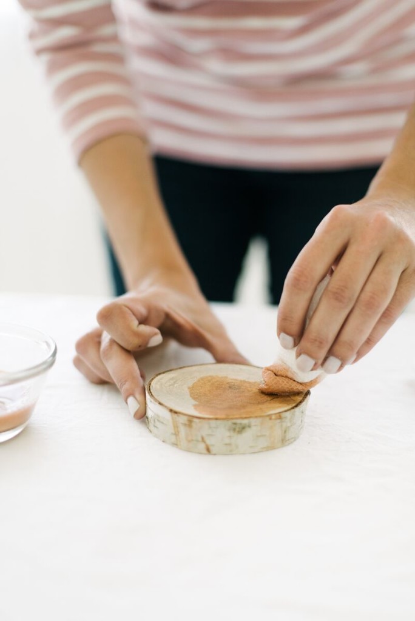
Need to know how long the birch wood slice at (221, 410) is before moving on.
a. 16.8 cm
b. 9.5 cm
b. 9.5 cm
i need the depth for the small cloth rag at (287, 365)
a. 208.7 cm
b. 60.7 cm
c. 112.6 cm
b. 60.7 cm
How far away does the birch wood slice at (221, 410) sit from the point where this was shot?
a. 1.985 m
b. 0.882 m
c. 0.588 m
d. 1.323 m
c. 0.588 m
